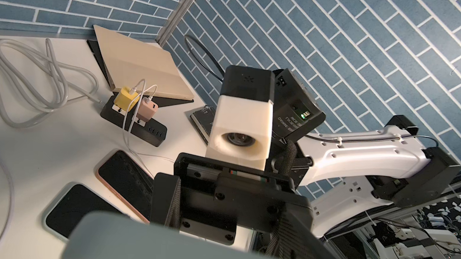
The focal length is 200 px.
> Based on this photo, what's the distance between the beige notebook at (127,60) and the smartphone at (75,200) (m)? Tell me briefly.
Roughly 0.392 m in a straight line.
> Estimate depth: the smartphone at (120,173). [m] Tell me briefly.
Maybe 0.392 m.
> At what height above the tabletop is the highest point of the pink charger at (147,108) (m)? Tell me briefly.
It reaches 0.077 m.
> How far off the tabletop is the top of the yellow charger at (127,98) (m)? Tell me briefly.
It reaches 0.115 m.
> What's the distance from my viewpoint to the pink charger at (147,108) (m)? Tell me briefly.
Approximately 0.460 m.
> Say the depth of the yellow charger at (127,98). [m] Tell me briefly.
The camera is 0.438 m from the yellow charger at (127,98).
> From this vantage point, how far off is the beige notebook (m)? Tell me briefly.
It's roughly 0.604 m from the lens.
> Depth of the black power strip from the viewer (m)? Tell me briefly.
Roughly 0.482 m.
